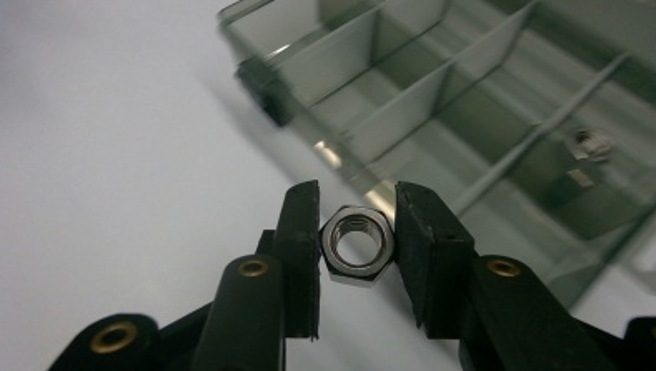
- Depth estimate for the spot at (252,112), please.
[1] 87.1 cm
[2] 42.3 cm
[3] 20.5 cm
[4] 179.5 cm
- 3
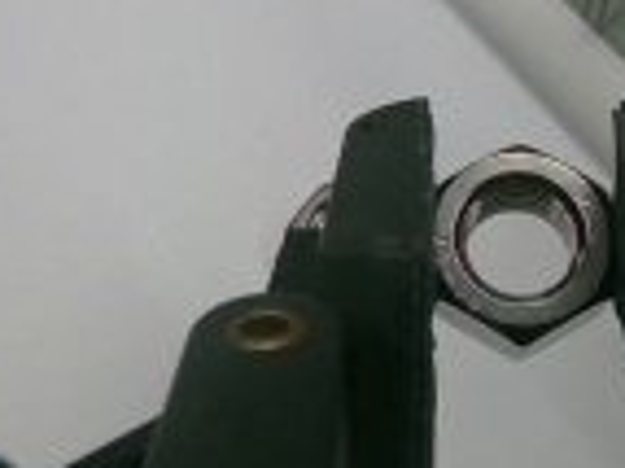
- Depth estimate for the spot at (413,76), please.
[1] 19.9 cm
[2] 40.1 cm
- 1
